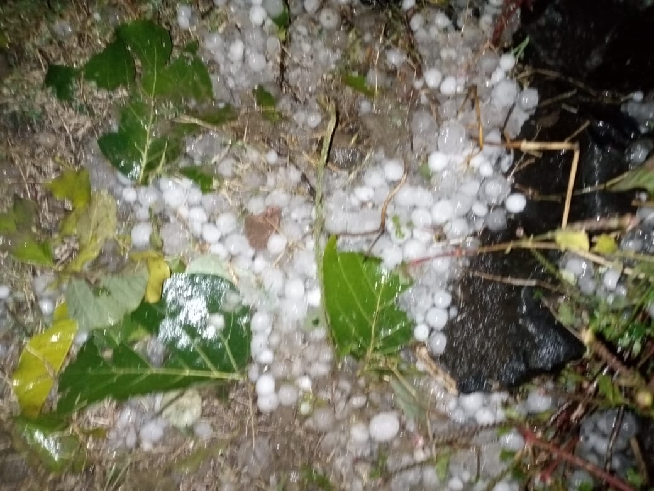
grip width for the small leaf located at column 363, row 304 ... 50 millimeters
the yellowing leaf located at column 43, row 362 span ... 68 millimeters
the wet black stone located at column 504, row 328 width ... 78 millimeters
larger_object the small leaf located at column 363, row 304 vs the green leaf located at column 178, row 337 ... the green leaf
